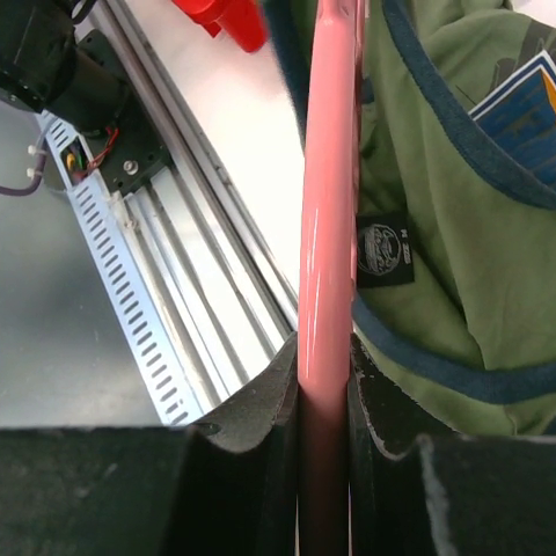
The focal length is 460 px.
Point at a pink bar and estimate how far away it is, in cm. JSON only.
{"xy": [328, 226], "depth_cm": 10.4}
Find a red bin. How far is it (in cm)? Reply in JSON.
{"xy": [242, 22], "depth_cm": 37.5}
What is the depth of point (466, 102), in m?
0.292
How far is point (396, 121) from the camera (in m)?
0.259
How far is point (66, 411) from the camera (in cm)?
41.0
